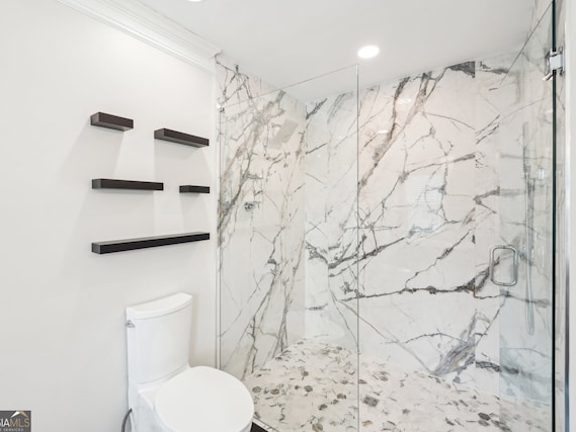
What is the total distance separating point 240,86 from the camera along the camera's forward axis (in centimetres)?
221

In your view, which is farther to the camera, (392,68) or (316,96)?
(392,68)

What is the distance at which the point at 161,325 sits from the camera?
4.95ft

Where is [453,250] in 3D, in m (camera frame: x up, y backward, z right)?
(-0.28, -2.19, 1.34)

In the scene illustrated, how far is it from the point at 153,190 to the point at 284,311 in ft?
4.39

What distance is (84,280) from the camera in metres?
1.36

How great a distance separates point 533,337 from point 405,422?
997mm

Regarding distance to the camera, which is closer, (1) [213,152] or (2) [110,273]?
(2) [110,273]

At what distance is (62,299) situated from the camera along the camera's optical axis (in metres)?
1.29

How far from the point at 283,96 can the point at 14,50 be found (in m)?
1.45

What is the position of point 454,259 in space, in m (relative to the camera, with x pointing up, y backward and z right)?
(-0.35, -2.19, 1.34)

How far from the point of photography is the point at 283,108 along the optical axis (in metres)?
2.08

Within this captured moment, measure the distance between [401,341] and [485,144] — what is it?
177cm

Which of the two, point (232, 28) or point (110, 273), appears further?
point (232, 28)

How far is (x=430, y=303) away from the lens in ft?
7.50

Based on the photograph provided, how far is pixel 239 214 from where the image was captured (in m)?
2.13

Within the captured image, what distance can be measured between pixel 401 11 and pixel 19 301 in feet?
7.85

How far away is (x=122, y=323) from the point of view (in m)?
1.50

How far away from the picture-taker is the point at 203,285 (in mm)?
1965

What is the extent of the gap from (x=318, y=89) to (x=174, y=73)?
94 cm

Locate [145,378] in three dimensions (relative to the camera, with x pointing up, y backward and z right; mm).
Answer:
(-871, -1464, -762)

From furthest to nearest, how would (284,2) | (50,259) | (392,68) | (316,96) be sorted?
(392,68), (316,96), (284,2), (50,259)

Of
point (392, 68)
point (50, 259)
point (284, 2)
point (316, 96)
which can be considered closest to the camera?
point (50, 259)
